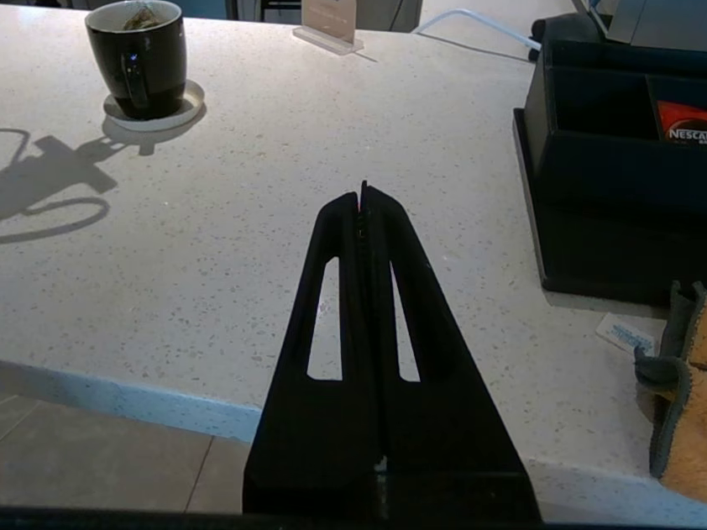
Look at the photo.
Set the gripper width for the cup: how wide is it, in cm? Digits only.
=> 8.3
depth of the tea bag
Give it in cm. Digits only.
=> 52.0
Give an estimate of the overall length of the cup. Give it in cm. Digits only.
=> 11.7
What depth would a depth sensor at the camera report for the red sachet, in cm? Digits only.
=> 44.3
what depth is the cup at
Give it in cm. Digits only.
=> 48.9
